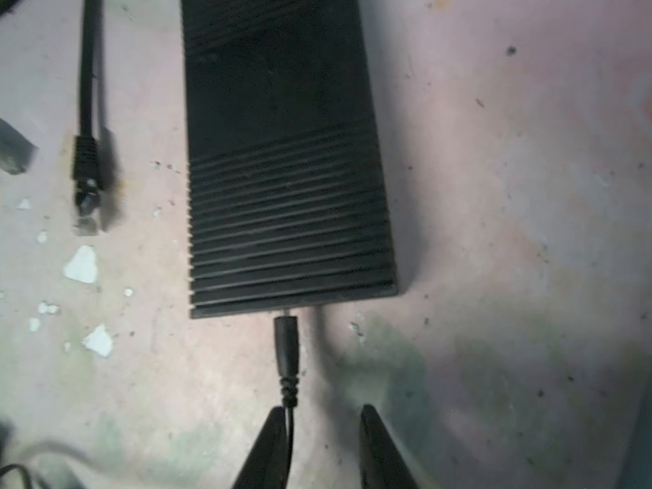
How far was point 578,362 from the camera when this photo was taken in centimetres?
9.5

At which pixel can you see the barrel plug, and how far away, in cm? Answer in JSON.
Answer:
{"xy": [286, 343], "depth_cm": 10.2}

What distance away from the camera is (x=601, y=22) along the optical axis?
0.347ft

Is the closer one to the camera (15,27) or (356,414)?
(356,414)

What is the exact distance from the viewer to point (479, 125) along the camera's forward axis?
4.35 inches

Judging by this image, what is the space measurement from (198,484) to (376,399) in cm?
7.7

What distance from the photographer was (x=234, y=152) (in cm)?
10.5

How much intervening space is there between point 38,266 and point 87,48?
10.7cm

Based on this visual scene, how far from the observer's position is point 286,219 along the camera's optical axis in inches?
3.79

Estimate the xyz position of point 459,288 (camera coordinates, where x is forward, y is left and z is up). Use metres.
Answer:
(0.105, -0.045, -0.014)

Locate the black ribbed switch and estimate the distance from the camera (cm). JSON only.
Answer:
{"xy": [289, 172], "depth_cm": 9.8}

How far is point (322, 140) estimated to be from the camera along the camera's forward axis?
97 millimetres

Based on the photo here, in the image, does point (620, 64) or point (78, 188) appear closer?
point (620, 64)

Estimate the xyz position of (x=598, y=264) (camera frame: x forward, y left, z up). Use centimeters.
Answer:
(9.7, -8.4, -0.6)

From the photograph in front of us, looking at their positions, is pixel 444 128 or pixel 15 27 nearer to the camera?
pixel 444 128

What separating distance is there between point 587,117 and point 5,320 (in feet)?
0.869

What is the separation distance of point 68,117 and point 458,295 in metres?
0.205

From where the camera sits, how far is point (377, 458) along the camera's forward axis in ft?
0.235

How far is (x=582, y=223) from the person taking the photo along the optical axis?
0.327 feet
